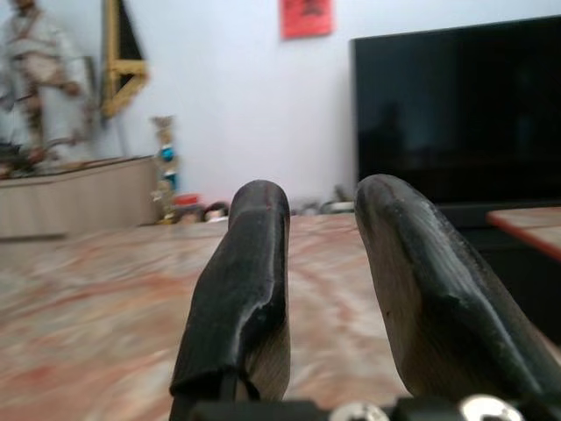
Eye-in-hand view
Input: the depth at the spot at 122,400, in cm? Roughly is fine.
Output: The spot at 122,400 sits about 33 cm away.
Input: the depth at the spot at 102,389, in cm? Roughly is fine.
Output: The spot at 102,389 sits about 35 cm away.
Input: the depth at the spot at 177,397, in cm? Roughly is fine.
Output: The spot at 177,397 sits about 6 cm away.
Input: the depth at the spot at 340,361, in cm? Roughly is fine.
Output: The spot at 340,361 sits about 36 cm away.
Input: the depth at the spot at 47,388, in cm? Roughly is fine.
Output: The spot at 47,388 sits about 36 cm away.
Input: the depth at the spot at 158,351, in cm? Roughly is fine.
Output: The spot at 158,351 sits about 41 cm away.
